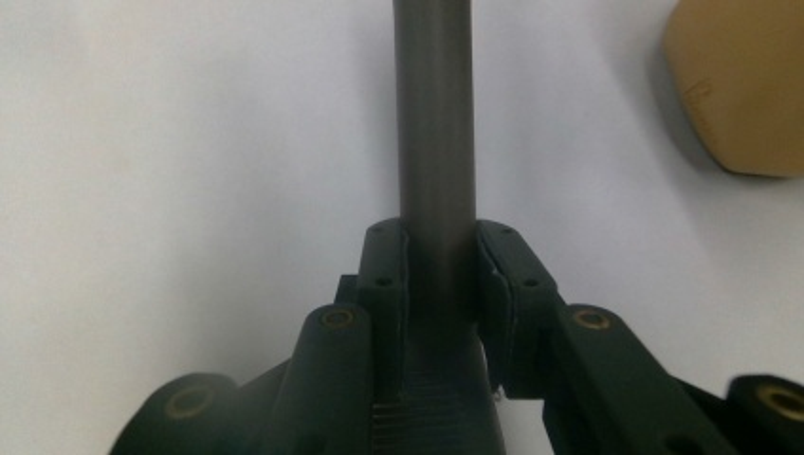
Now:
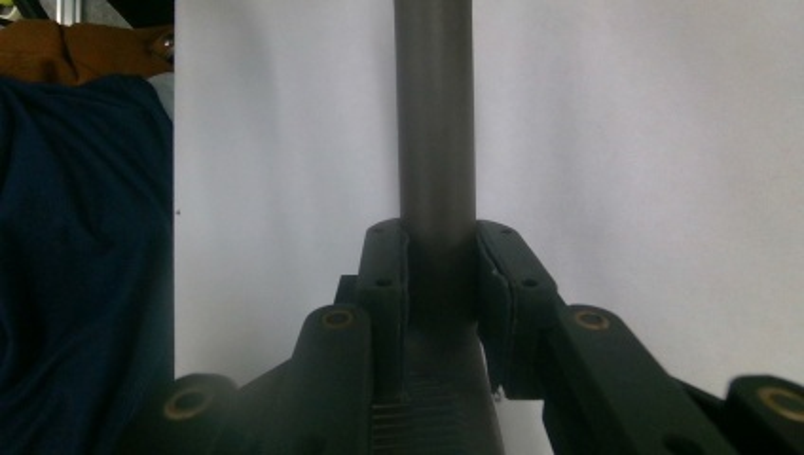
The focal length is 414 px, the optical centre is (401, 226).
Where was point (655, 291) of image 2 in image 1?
hidden
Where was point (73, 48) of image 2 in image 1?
out of view
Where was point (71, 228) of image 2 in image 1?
out of view
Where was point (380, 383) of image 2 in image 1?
on the gripper
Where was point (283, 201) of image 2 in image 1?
[27, 358]
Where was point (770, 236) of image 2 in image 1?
hidden
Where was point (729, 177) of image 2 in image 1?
hidden
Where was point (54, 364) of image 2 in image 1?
out of view
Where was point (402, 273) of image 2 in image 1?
on the gripper
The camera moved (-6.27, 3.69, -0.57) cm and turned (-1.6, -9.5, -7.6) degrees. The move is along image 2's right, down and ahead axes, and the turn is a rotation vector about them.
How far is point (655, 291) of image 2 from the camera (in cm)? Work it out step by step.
In image 1: hidden, so can't triangulate
Depth by eye ≈ 14.0 cm
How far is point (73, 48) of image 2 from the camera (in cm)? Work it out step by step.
In image 1: out of view, so can't triangulate
Depth by eye ≈ 34.5 cm
